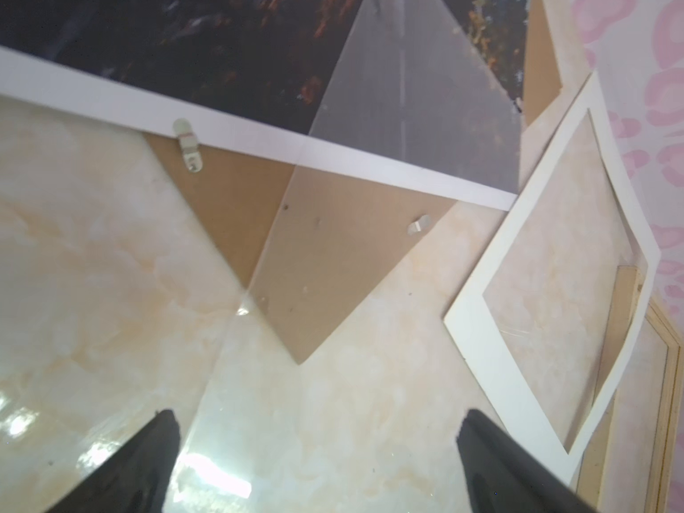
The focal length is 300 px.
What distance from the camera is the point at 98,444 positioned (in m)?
0.121

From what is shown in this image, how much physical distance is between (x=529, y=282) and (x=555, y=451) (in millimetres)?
200

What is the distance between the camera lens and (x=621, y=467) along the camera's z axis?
0.505 m

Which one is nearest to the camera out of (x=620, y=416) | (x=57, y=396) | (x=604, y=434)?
(x=57, y=396)

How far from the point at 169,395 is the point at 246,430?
0.151 feet

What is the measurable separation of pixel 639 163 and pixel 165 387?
26.40 inches

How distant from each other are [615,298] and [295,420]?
505 millimetres

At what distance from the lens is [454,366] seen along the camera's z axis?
26.1 centimetres

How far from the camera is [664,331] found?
59.2 cm

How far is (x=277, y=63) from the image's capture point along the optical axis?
158mm

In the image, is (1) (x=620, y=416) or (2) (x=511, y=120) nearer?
(2) (x=511, y=120)

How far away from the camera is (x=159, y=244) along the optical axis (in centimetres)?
13.2

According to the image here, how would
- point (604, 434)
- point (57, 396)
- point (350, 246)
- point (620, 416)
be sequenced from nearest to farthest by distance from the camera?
point (57, 396), point (350, 246), point (604, 434), point (620, 416)

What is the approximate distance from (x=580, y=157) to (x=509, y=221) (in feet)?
0.593

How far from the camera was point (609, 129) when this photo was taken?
1.454 feet

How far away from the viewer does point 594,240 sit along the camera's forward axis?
42.3cm

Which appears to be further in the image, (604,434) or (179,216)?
(604,434)

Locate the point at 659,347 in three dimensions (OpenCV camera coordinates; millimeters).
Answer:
(580, 156, 606)

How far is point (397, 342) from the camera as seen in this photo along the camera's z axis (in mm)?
222

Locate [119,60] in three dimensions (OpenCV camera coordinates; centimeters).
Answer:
(-9.4, -7.7, 11.8)

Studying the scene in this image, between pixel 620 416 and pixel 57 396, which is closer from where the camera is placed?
pixel 57 396

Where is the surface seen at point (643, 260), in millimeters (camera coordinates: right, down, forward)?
(493, 6, 540)
